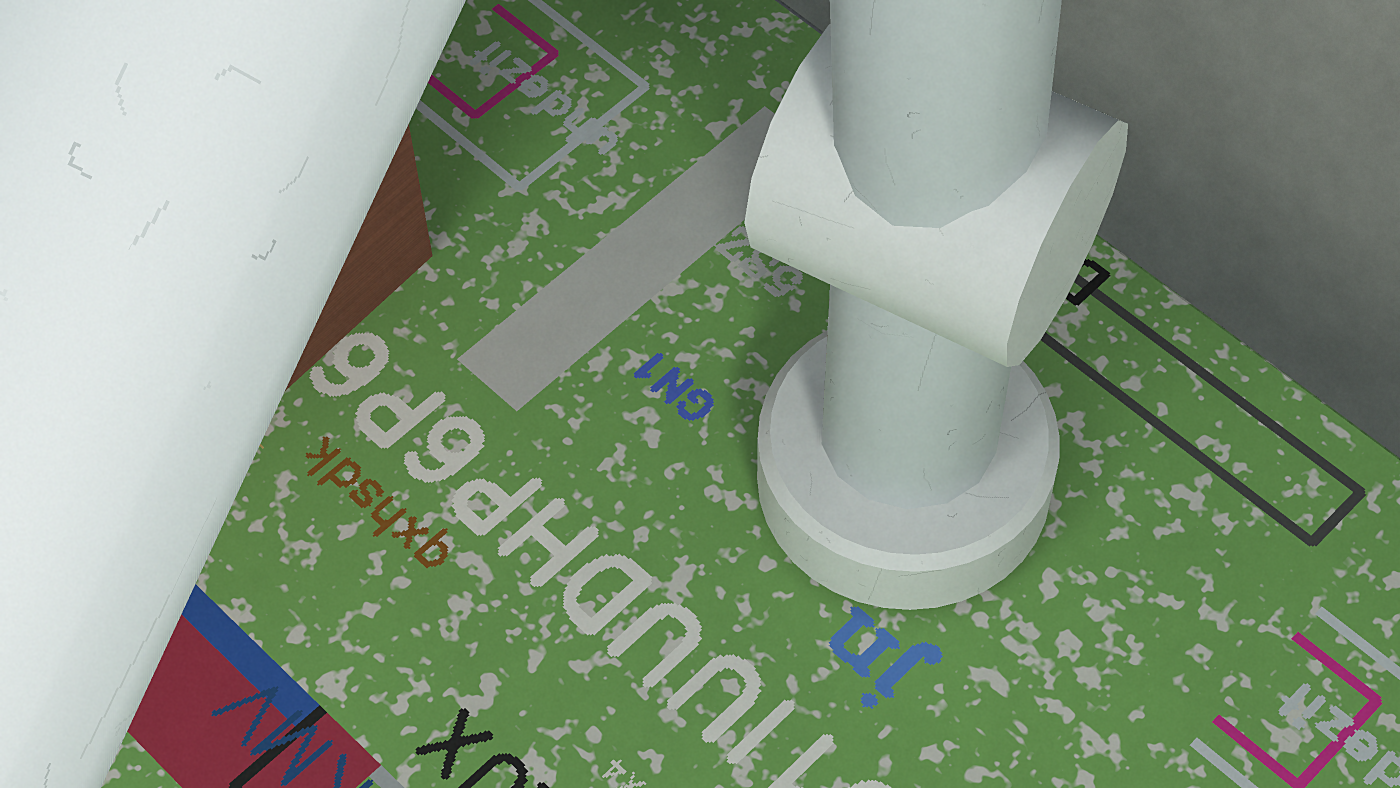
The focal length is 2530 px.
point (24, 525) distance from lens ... 261 millimeters
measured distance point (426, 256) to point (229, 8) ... 647 millimeters
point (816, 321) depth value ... 895 millimeters
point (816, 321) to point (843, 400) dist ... 117 millimeters
